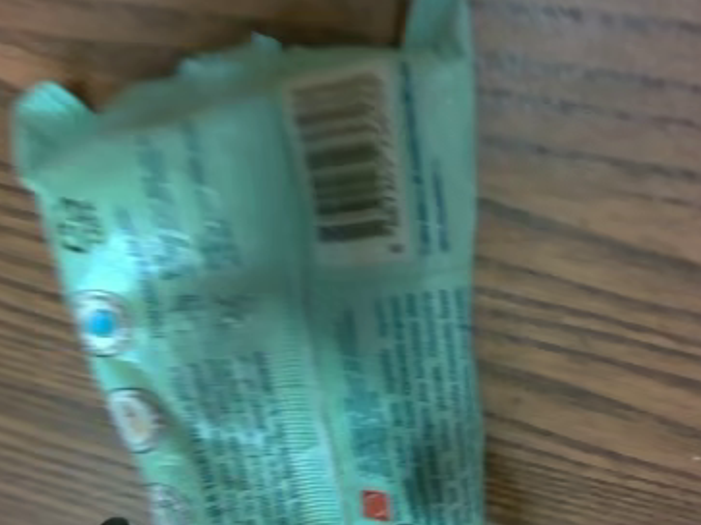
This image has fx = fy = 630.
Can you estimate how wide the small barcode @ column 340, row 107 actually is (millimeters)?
14 millimeters
